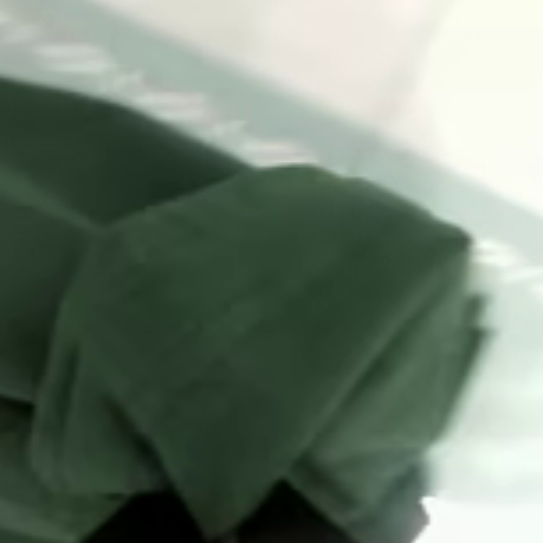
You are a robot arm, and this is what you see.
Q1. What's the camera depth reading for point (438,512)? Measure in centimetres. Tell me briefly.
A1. Somewhere near 29.9 centimeters.

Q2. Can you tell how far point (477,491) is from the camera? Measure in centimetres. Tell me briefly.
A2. Somewhere near 29.3 centimeters.

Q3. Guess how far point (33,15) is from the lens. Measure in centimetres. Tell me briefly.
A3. Close to 25.0 centimeters.

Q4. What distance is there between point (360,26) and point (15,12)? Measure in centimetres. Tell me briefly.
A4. approx 10.5 centimeters

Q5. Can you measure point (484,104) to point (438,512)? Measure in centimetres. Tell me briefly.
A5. About 14.7 centimeters, straight-line.

